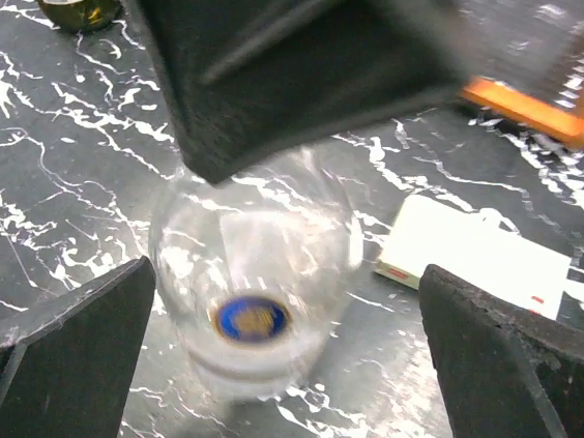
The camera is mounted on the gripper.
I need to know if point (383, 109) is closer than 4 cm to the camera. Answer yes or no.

no

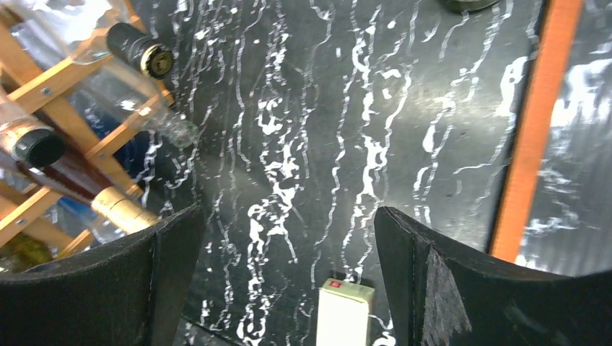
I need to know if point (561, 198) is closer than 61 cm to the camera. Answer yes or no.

yes

